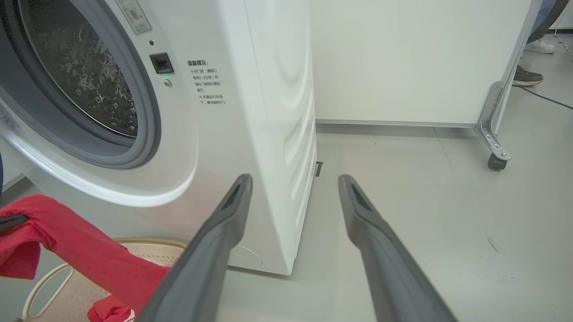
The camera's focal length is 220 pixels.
[request] Tell me which of the surface at column 62, row 55 and the castor at pixel column 497, row 162 is more distant from the lens.
[reply] the castor at pixel column 497, row 162
[request] what is distance of the surface at column 326, row 309 to the camera
[reply] approximately 449 millimeters
[request] Which one's nearer, the white panel at pixel column 403, row 58 or the surface at column 172, row 36?
[reply] the surface at column 172, row 36
